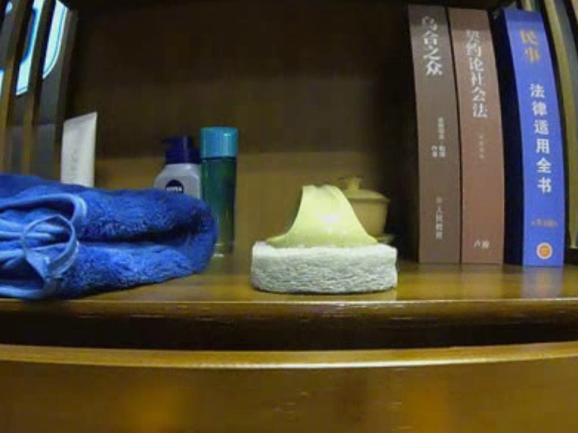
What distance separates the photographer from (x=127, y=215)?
254mm

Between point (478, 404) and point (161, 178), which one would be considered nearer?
point (478, 404)

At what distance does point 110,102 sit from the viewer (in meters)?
0.546

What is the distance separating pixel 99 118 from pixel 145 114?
5.8cm

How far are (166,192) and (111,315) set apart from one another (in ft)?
0.452

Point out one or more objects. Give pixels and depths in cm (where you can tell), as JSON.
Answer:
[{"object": "folded blue towel", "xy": [45, 232], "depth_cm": 21.6}, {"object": "pale sponge-like block", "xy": [323, 263], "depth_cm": 21.5}, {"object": "bench", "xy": [461, 290]}]

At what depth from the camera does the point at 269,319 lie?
191mm

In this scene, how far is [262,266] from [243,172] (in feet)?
1.092

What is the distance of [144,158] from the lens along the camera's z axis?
54.4cm

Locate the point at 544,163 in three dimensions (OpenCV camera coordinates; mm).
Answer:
(211, -60, 365)

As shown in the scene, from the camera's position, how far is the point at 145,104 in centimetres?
54.7

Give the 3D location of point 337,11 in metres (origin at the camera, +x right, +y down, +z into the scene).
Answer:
(0.059, -0.301, 0.559)

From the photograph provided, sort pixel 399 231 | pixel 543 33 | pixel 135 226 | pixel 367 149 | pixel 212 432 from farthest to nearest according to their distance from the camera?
pixel 367 149
pixel 399 231
pixel 543 33
pixel 135 226
pixel 212 432

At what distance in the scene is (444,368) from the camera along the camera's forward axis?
12.6cm

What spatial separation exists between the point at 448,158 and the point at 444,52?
0.112 metres

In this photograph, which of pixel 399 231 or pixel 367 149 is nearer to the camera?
pixel 399 231

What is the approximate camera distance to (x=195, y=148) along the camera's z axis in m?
0.498

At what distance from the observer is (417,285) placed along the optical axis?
0.801 ft
